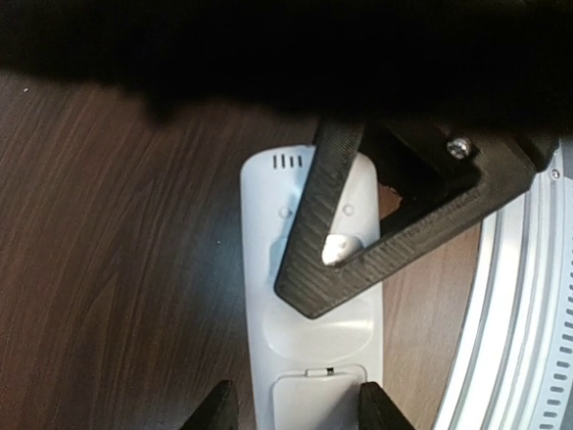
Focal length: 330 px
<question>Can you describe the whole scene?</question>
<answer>A long white plastic device with slots at one end and a rectangular cover at the other rests on a dark brown wood-grain surface. A black angular part crosses in front of it, and two dark gripper tips reach in from the bottom. On the right is a curved white object with ridges and a row of small slots.</answer>
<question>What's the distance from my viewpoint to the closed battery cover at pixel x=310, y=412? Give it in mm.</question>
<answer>88</answer>
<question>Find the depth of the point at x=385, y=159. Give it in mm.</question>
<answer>112</answer>
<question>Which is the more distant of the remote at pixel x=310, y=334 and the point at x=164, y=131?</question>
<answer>point at x=164, y=131</answer>
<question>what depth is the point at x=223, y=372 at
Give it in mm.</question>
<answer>213</answer>
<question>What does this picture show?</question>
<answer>A white, remote-like device lies on a dark wood-grain surface beneath a black angular bracket, with two dark gripper tips at the bottom edge.</answer>
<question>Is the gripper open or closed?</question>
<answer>It is open.</answer>
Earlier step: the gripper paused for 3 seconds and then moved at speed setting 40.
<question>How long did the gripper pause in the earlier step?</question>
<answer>3 seconds</answer>
